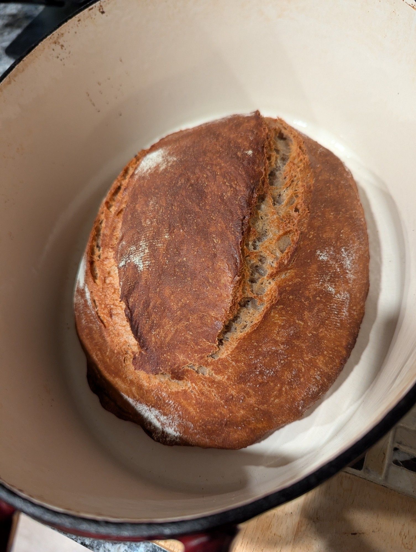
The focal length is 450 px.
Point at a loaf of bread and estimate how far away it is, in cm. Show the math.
Position in the image: (224, 282)
Opposite edges: (157, 440), (287, 125)
Span in the image = √((287 - 157)² + (440 - 125)²) = 341 px
True span ≈ 20.5 cm
Depth = focal length · true span / span in the image = 450 · 20.5 / 341 = 27.1 cm
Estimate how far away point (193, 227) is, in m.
0.27
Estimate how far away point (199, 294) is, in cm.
25.8
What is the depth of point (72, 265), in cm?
36.0
